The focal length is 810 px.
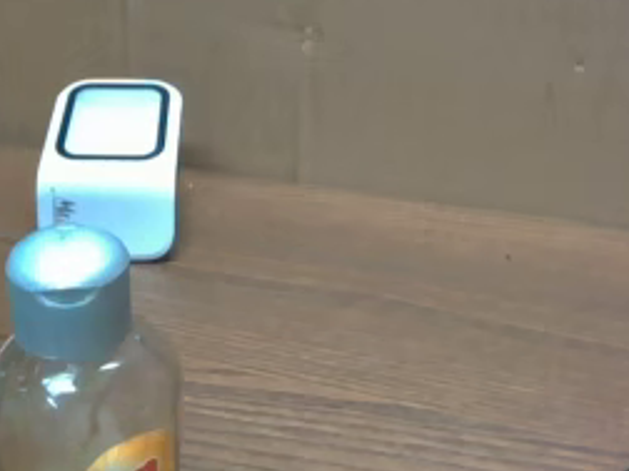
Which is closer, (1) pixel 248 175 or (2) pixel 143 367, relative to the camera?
(2) pixel 143 367

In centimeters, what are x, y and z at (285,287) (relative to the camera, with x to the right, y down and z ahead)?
(-1.9, 3.2, 50.9)

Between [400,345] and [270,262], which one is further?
[270,262]

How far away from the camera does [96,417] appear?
212 millimetres

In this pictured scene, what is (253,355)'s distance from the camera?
17.44 inches

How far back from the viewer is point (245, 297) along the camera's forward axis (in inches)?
19.54

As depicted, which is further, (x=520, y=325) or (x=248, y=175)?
(x=248, y=175)

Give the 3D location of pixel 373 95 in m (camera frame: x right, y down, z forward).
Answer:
(0.042, -0.106, 0.618)

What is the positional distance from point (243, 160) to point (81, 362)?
0.467 metres

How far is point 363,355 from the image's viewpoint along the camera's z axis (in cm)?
45.1

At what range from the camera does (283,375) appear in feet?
1.407

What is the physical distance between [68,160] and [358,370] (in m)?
0.228

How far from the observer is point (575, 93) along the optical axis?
58.4cm

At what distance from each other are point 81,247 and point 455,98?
43.9 cm

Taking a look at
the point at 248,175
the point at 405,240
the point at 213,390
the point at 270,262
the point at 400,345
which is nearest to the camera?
the point at 213,390

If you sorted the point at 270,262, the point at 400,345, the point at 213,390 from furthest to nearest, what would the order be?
the point at 270,262
the point at 400,345
the point at 213,390

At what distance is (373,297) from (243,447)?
0.520ft

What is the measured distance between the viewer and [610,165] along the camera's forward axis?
1.969ft

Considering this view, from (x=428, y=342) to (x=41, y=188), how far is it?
25.5 cm

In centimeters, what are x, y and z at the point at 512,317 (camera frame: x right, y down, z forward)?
(11.5, 4.8, 49.8)

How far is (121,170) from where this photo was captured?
0.507 metres

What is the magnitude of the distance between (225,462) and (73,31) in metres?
0.426

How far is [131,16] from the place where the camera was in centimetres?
63.5
